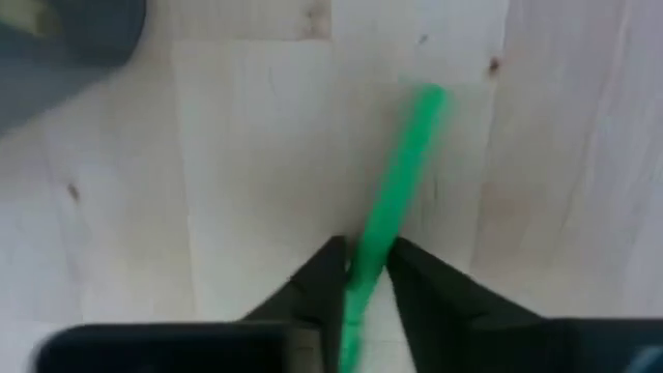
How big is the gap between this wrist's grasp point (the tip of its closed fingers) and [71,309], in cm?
10.3

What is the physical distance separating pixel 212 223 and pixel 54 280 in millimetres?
61

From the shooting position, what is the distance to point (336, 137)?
3.55 inches

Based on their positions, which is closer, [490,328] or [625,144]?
[490,328]

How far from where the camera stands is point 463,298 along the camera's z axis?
65 millimetres

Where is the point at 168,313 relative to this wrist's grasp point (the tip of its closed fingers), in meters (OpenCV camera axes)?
(-0.066, 0.022, 0.002)

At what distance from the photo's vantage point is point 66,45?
0.290 feet

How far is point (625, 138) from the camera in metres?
0.09

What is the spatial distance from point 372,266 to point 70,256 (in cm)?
9.7

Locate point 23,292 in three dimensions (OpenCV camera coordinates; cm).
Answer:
(-10.6, 3.5, 11.3)

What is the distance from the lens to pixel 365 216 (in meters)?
0.10

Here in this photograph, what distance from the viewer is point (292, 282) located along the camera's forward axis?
74mm

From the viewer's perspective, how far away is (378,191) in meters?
0.09

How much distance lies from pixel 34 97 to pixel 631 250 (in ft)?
0.57

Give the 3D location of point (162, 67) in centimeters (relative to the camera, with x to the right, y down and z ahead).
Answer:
(-4.6, -3.2, 8.8)

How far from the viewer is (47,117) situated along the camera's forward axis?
94 millimetres

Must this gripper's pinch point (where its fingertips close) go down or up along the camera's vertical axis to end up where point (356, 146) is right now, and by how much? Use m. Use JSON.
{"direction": "up", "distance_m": 0.031}

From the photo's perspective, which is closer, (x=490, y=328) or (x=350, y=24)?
(x=490, y=328)

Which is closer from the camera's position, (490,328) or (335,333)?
(490,328)

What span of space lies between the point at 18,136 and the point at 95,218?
0.102 feet

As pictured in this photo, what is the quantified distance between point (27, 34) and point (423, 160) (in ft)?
0.36

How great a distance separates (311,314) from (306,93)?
55 mm

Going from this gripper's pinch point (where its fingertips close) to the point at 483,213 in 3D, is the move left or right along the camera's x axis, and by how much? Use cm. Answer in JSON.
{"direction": "right", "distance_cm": 3.2}

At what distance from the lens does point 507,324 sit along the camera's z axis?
2.12 inches

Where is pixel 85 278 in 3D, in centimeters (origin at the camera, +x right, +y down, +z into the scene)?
(-8.2, 2.9, 11.0)

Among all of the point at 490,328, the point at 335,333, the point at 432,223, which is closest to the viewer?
the point at 490,328

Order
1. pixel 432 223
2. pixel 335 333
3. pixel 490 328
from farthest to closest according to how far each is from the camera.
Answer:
1. pixel 432 223
2. pixel 335 333
3. pixel 490 328
